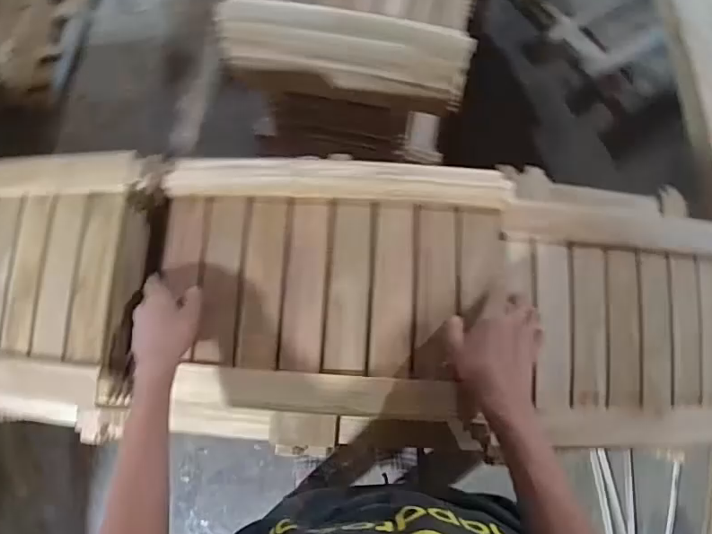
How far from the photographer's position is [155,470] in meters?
0.453

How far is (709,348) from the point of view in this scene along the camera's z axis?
634 millimetres

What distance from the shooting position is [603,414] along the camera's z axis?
0.615 metres

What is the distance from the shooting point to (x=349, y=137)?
114.3 centimetres

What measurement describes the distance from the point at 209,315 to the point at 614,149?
1409mm

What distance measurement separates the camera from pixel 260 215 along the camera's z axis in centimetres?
65.9

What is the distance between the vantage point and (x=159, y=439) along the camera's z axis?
0.479 metres

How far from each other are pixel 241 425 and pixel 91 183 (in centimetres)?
40.0

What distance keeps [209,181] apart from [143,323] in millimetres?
204

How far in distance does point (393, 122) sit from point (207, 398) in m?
0.720

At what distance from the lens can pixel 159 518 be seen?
428 mm

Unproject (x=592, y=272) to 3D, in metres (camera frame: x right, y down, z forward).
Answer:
(0.302, 0.002, 0.660)

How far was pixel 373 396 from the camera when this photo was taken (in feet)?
1.960

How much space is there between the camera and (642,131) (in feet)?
5.112

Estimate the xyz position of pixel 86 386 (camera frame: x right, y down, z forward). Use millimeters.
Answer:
(-299, 130, 550)

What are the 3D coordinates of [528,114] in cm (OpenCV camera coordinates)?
(55.9, -49.7, 168.0)
